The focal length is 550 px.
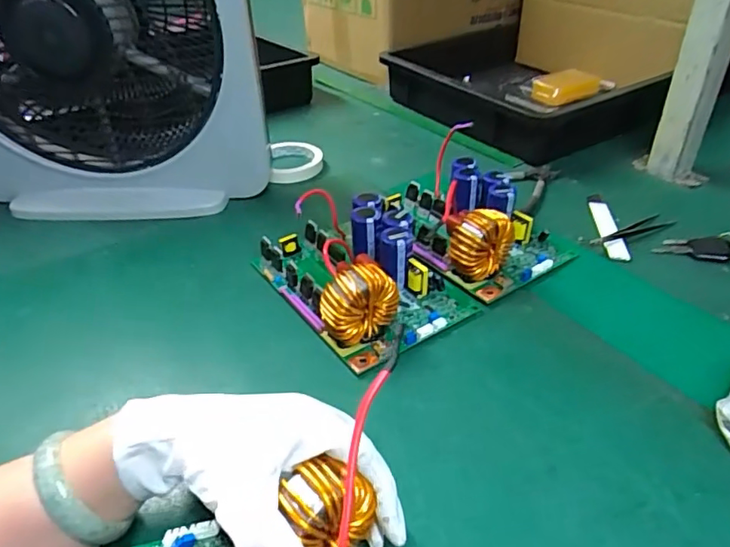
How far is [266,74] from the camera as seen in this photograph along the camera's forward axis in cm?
89.8

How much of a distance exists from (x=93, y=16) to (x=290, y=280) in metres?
0.315

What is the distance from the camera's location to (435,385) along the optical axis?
441mm

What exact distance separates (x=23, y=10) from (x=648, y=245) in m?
0.680

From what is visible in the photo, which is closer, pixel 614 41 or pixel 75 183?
pixel 75 183

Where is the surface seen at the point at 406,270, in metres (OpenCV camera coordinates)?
(0.038, -0.002, 0.515)

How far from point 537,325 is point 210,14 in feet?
1.456

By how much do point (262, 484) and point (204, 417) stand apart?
5.3 centimetres

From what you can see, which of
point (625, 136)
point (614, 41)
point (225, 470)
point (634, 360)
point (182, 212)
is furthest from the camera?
point (614, 41)

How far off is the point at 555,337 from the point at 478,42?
760mm

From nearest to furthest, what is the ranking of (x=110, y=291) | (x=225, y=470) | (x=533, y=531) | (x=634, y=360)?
(x=225, y=470) < (x=533, y=531) < (x=634, y=360) < (x=110, y=291)

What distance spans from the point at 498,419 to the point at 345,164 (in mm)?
481

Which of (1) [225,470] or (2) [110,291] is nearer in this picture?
(1) [225,470]

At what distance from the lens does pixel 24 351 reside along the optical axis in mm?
490

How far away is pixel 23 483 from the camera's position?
0.307 metres

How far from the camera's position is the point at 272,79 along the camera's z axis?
3.009 ft

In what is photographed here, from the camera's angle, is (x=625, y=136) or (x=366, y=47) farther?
(x=366, y=47)

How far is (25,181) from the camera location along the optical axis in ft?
2.175

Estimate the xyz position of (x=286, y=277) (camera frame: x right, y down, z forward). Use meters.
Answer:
(-0.077, 0.004, 0.538)

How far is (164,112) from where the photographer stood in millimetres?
635

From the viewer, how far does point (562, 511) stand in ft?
1.164

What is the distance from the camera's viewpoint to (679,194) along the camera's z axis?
2.279ft

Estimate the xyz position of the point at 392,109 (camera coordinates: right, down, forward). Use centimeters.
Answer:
(4.6, -27.3, 92.2)
